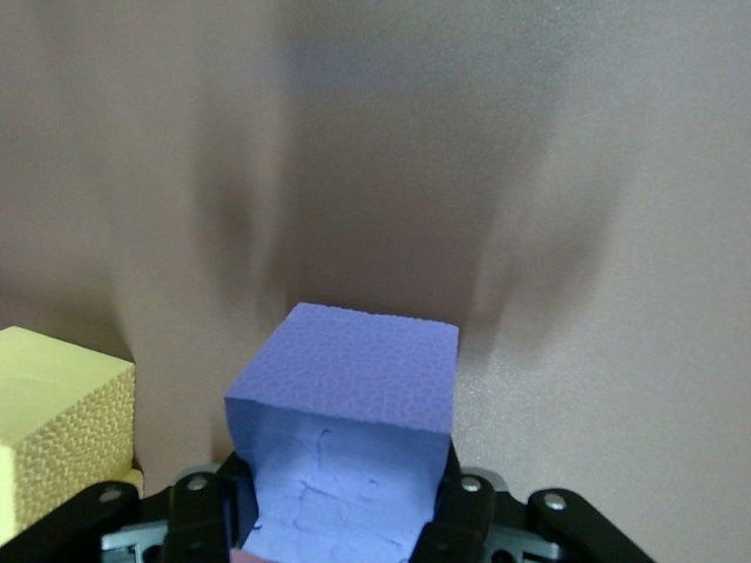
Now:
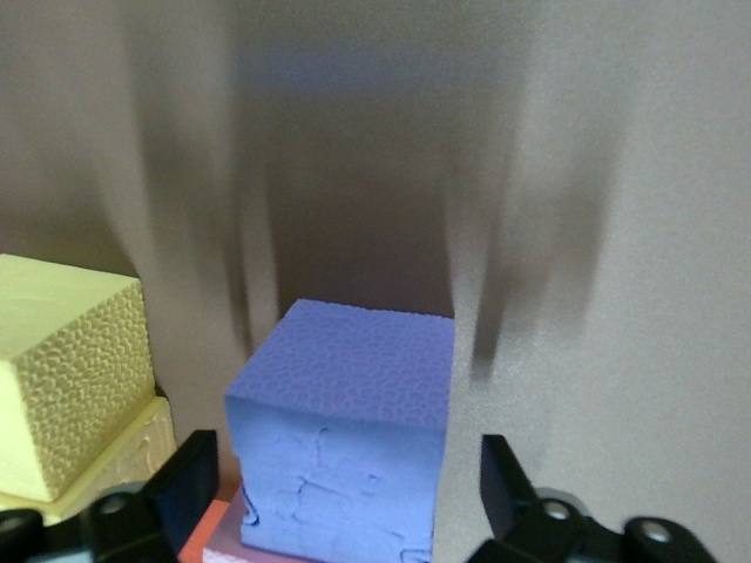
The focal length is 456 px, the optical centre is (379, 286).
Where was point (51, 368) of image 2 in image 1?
[44, 451]
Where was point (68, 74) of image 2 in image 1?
[102, 192]
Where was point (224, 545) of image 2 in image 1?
out of view
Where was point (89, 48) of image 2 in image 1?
[124, 176]
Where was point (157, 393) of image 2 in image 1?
[134, 466]
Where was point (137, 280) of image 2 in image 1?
[132, 365]
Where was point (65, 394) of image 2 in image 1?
[51, 473]
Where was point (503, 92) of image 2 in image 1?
[464, 259]
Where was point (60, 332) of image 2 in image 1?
[58, 417]
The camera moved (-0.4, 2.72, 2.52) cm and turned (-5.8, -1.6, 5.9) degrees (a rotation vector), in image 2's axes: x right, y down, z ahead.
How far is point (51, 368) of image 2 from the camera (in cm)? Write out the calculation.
Same point in image 1: (44, 451)
Lens distortion: small
Corrected for the turn = (44, 451) rotated by (5.8, 1.6, -5.9) degrees = (89, 429)
Shift in y = 429 - 368 = 61 px
Pixels from centre = 429 - 286 = 143 px
Depth = (focal length * move down - pixels from centre * move ahead) / shift = (456 * 2.72 - 143 * 2.52) / 61 = (1240.32 - 360.36) / 61 = 879.96 / 61 = 14.4 cm
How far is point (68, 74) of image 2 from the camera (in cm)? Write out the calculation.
Same point in image 1: (102, 192)
Lens distortion: small
Corrected for the turn = (102, 192) rotated by (5.8, 1.6, -5.9) degrees = (102, 174)
Shift in y = 174 - 74 = 100 px
Pixels from centre = 174 - 286 = -112 px
Depth = (focal length * move down - pixels from centre * move ahead) / shift = (456 * 2.72 - (-112) * 2.52) / 100 = (1240.32 - (-282.24)) / 100 = 1522.56 / 100 = 15.2 cm
